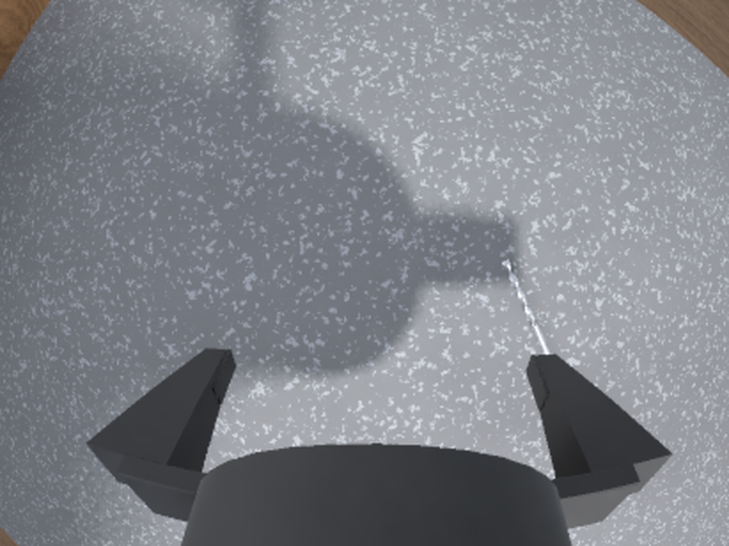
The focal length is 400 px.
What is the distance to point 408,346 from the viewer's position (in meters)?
0.17

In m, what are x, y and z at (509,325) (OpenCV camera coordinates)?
(0.065, 0.024, 0.169)

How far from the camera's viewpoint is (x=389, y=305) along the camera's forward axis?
0.17 metres

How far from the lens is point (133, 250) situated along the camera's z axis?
0.573ft

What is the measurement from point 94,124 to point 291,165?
0.12 metres

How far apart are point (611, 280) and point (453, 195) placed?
0.293 feet

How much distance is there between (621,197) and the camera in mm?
168

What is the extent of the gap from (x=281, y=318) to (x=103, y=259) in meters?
0.10

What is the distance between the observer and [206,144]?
0.569 ft

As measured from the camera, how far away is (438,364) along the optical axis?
17.0 centimetres

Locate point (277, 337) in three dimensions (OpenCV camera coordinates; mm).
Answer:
(-39, 29, 173)

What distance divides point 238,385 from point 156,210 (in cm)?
9.2

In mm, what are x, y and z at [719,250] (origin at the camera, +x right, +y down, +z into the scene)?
(205, -9, 165)

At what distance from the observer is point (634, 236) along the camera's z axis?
0.17 meters

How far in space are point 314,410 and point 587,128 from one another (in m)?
0.19

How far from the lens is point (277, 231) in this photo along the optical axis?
0.17 metres

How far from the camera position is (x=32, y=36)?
0.18 meters

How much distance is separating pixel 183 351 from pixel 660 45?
0.32m
